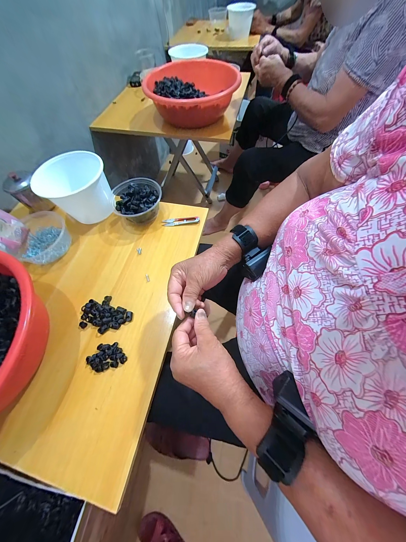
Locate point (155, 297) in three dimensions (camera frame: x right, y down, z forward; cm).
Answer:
(-10.6, 6.0, 39.4)

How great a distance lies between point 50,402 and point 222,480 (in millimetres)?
663

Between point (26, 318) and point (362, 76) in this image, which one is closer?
point (26, 318)

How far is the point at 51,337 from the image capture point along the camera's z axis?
371 millimetres

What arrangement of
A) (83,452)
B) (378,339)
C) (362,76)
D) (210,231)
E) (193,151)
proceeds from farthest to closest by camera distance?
(193,151), (210,231), (362,76), (83,452), (378,339)

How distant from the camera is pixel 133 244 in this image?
18.00 inches

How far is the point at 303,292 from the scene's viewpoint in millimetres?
188

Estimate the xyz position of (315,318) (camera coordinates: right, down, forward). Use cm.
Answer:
(11.2, 4.7, 17.6)

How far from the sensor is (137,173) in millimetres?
1010

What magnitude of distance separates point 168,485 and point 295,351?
815 millimetres

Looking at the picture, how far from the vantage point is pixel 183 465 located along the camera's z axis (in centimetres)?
65.4

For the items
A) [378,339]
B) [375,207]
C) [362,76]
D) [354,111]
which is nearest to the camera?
[378,339]

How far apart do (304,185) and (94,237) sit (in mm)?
490

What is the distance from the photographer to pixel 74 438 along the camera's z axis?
29.8cm

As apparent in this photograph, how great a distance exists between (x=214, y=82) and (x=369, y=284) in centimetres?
101.0

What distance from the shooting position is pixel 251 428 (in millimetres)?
190

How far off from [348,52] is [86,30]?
0.90 m

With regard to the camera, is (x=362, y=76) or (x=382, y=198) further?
(x=362, y=76)

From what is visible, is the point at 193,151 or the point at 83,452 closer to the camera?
the point at 83,452

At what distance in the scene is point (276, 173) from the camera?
748 millimetres

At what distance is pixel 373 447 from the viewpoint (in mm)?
127

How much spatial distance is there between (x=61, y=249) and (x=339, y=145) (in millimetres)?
581

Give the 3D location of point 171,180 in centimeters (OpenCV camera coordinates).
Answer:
(-20.1, -57.8, 113.9)
